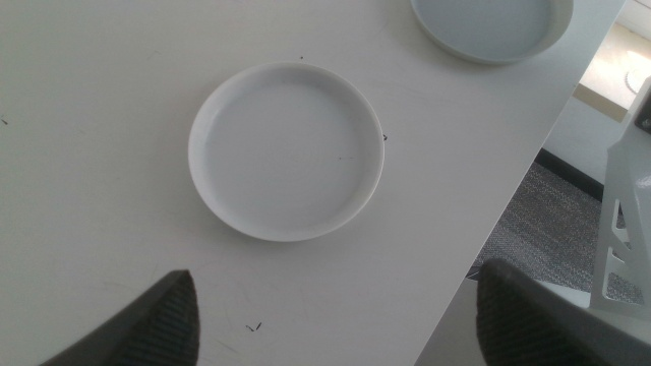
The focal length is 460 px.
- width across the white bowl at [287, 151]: 18 centimetres
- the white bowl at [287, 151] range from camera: 43 centimetres
